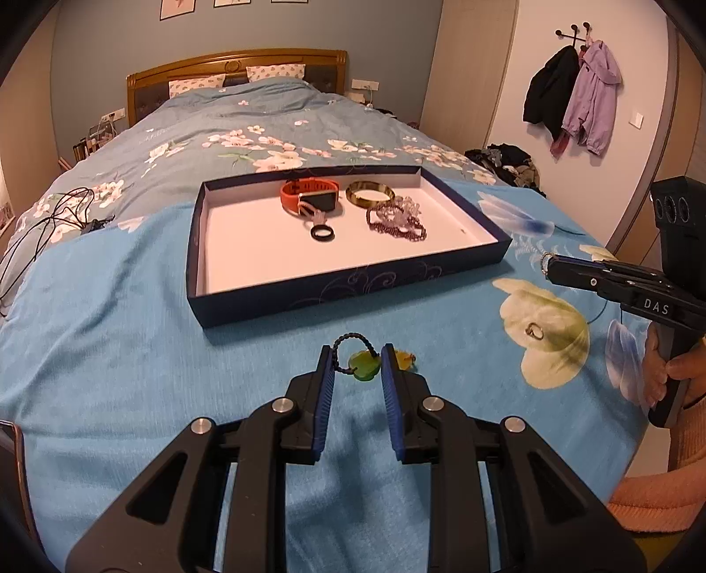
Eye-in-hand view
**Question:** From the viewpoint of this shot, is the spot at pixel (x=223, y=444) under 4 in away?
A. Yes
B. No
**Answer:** A

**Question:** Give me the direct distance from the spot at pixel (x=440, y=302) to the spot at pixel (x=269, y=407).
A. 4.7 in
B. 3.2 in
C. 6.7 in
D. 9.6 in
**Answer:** C

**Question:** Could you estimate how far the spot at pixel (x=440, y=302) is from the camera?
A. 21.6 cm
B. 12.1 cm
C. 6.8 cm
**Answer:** A

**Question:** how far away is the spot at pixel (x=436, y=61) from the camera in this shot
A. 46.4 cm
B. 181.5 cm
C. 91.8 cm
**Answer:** B

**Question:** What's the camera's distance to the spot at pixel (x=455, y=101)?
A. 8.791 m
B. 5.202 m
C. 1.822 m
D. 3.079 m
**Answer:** C

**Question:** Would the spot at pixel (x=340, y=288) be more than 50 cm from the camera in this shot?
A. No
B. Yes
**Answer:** A

